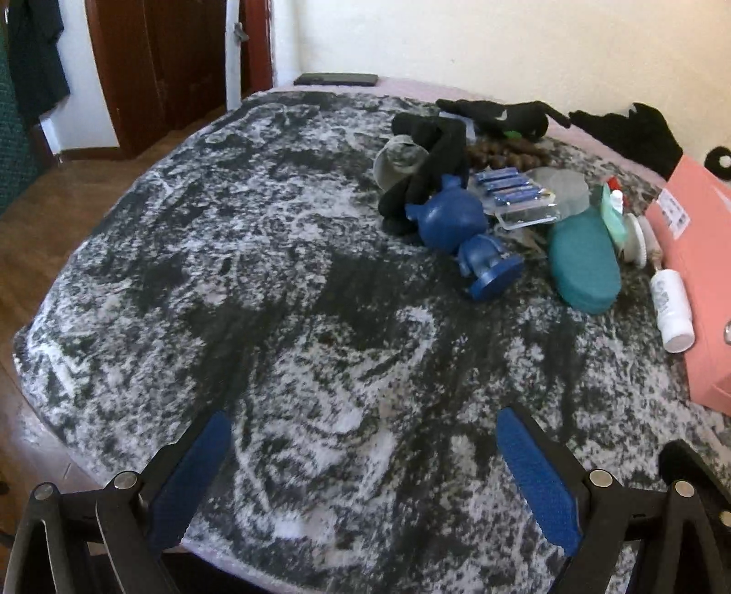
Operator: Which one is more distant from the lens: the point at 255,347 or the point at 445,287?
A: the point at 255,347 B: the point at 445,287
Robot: B
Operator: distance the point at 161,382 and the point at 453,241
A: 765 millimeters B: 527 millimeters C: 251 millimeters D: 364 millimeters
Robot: C
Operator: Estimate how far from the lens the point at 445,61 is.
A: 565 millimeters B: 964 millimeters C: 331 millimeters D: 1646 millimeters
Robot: A
